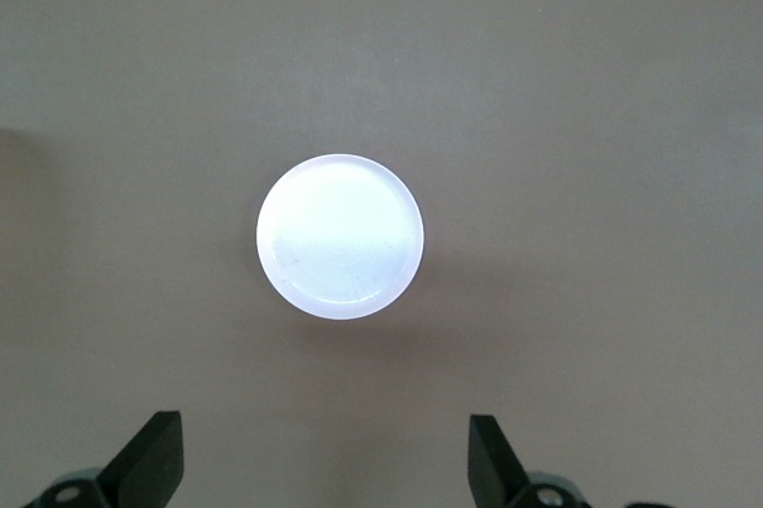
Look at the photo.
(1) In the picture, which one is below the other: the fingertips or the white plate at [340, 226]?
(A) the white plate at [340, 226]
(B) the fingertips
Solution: B
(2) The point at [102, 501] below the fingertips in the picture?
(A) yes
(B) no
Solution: A
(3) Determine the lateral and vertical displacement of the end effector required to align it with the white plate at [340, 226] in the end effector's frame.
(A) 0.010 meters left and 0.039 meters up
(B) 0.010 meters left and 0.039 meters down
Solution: A
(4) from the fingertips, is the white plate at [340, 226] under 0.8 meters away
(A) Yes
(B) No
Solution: A
